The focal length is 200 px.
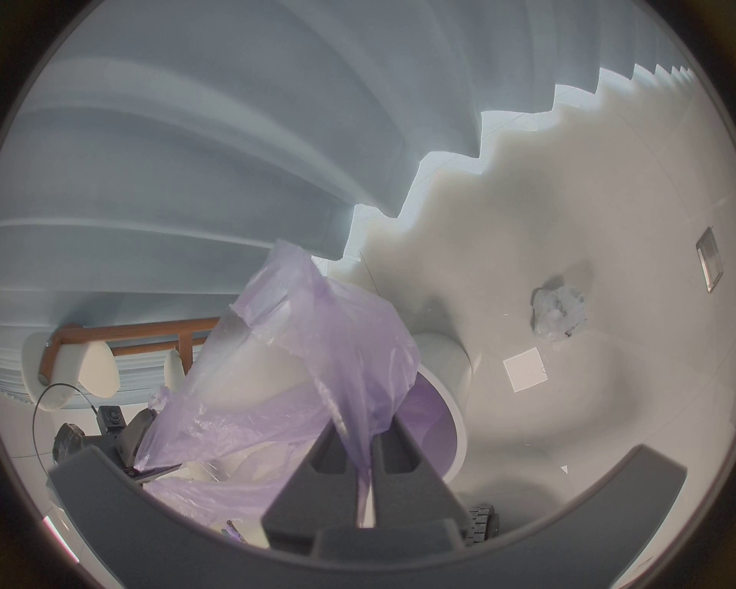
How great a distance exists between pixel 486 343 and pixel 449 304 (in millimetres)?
111

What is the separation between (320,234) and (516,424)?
597 millimetres

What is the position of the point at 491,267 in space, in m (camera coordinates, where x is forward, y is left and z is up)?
(0.345, -0.245, 0.058)

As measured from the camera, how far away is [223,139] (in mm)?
210

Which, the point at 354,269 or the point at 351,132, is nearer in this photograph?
the point at 351,132

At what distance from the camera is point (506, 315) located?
1.081 feet

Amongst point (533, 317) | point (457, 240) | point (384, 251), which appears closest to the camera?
point (533, 317)

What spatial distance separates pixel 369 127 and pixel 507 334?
43.8cm

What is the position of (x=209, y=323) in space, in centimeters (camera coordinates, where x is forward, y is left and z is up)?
(35.4, 33.4, -5.7)

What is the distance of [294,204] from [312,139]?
181 millimetres

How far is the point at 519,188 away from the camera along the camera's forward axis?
30.0 cm

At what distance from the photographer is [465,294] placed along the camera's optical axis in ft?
1.231

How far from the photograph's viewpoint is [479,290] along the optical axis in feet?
1.179

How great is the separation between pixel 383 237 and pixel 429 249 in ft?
0.417

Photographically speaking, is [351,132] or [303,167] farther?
[303,167]

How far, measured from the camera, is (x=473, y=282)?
1.204 feet

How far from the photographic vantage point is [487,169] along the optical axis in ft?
1.096

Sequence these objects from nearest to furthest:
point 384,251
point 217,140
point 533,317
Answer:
point 217,140 < point 533,317 < point 384,251

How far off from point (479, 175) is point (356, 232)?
0.340 metres

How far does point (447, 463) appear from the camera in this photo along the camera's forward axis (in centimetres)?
17.8

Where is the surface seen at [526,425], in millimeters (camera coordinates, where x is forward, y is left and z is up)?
(289, -330, -264)

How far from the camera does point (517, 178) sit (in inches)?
11.78

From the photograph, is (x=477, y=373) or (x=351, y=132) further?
(x=477, y=373)
